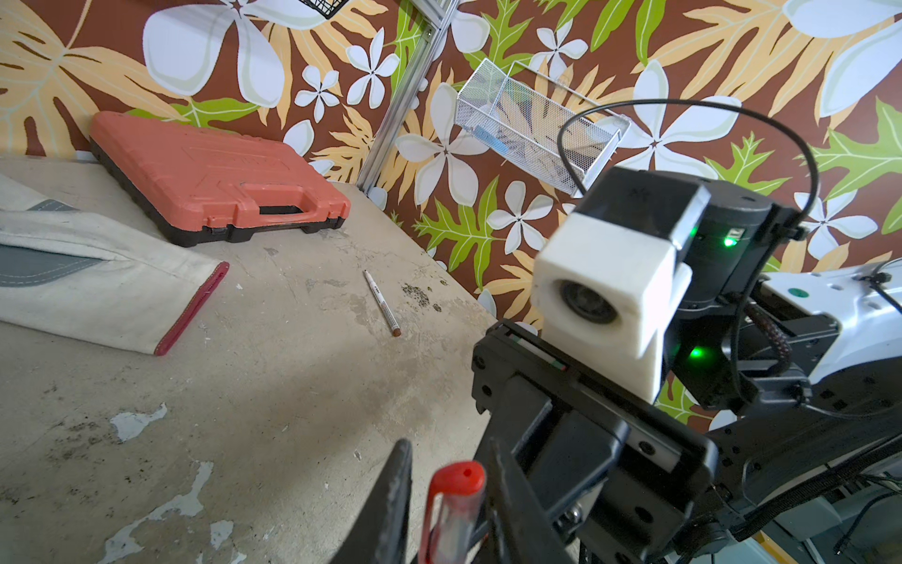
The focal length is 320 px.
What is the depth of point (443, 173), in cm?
75.3
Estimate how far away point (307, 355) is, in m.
0.347
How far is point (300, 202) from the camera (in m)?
0.493
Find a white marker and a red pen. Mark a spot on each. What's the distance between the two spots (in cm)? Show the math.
White marker: pixel (383, 306), depth: about 47.7 cm
Red pen: pixel (458, 480), depth: about 7.6 cm
Difference in the image plane: about 10.1 cm
Depth difference = 47.7 - 7.6 = 40.1 cm
Total distance = sqrt(difference in the image plane^2 + depth difference^2) = sqrt(10.1^2 + 40.1^2) = 41.4 cm
